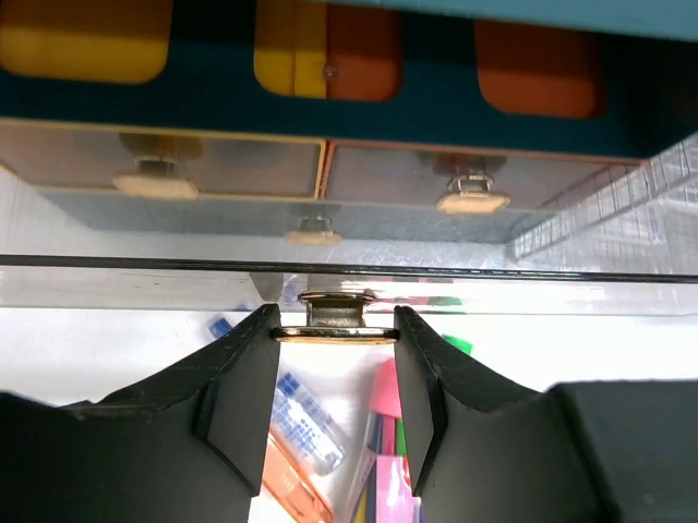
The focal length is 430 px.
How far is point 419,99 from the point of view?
0.202 metres

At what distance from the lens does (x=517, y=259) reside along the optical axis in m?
0.359

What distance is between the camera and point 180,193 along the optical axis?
0.714 feet

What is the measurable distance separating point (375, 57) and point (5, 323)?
30.5 centimetres

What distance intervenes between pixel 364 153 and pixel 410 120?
0.086ft

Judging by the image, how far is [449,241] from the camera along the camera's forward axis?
35.8cm

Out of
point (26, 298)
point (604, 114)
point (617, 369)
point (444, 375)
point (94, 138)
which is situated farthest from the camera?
point (617, 369)

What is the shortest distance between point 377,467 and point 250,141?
212mm

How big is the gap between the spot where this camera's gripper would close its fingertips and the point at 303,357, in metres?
0.180

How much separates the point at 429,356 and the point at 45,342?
0.311 metres

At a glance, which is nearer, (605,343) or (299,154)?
(299,154)

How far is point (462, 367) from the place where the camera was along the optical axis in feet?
0.289

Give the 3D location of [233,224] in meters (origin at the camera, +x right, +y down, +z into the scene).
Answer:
(-0.085, -0.031, 0.308)

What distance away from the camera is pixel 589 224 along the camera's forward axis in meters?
0.265

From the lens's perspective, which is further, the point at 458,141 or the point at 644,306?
the point at 644,306

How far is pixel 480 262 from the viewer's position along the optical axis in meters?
0.356

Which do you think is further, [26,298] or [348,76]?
[26,298]

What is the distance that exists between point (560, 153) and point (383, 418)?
0.633 feet

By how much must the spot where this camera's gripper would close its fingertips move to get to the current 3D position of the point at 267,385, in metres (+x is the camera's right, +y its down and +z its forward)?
(-0.019, 0.018, -0.026)

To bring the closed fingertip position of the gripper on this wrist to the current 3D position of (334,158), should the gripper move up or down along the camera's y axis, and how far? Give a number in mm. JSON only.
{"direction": "up", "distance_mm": 70}

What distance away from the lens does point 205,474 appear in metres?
0.074

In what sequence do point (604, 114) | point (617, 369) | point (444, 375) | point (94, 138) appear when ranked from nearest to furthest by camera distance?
point (444, 375), point (94, 138), point (604, 114), point (617, 369)

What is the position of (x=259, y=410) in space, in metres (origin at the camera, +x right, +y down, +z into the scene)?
(-0.025, 0.038, 0.113)

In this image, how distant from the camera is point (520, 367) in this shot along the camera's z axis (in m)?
0.340

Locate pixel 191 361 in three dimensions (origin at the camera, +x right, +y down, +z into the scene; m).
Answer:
(-0.036, 0.021, 0.094)

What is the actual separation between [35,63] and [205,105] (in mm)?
72

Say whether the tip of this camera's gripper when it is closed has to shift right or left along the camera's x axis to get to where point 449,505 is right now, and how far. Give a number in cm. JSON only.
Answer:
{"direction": "right", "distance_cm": 2.3}
